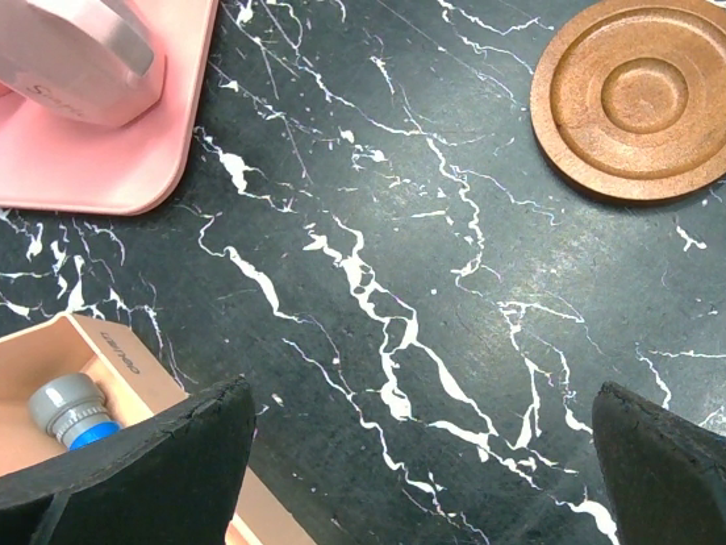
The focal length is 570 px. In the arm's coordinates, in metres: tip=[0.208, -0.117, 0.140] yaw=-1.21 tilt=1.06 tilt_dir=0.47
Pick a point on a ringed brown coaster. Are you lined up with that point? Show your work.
Ringed brown coaster: at (651, 82)
Spot straight below the gripper: (473, 403)
Error right in the image ≈ 0.091 m
Error up in the image ≈ 0.155 m
Image right, in the arm's axes = (cos(yaw), sin(yaw)) = (cos(-1.21), sin(-1.21)) = (0.353, -0.936)
Image up, in the arm's axes = (-sin(yaw), cos(yaw)) = (0.936, 0.353)
Move = error right · image right + error up · image up = 0.091 · (0.353, -0.936) + 0.155 · (0.936, 0.353) = (0.177, -0.030) m
Target = tip + move = (0.208, -0.117) + (0.177, -0.030) = (0.385, -0.147) m
Length of the move = √(0.177² + (-0.030)²) = 0.180 m
Lined up (within 0.02 m)? 0.180 ≥ 0.02, so no
